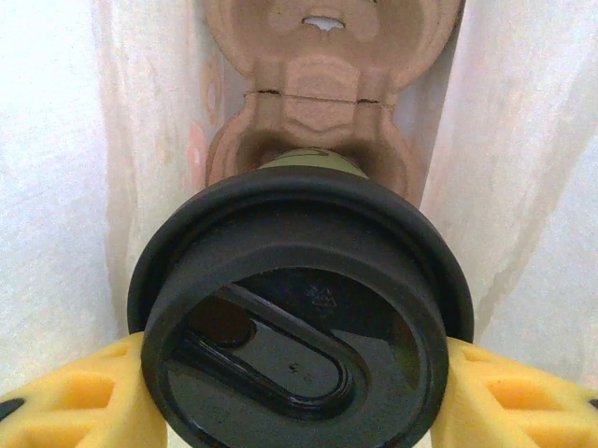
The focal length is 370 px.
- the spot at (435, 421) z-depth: 9.0 centimeters
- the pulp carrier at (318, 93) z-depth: 16.3 centimeters
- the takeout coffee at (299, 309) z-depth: 7.8 centimeters
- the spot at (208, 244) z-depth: 7.8 centimeters
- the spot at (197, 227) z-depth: 8.4 centimeters
